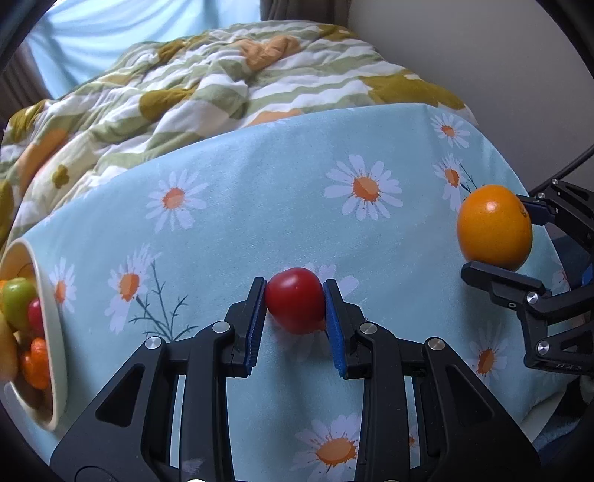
- Before the grasp: does the small red tomato at <293, 293> fit within a 1 cm grip aperture? (yes/no)
= no
- Nearer to camera: the light blue daisy cloth, or the small red tomato at <293, 293>?
= small red tomato
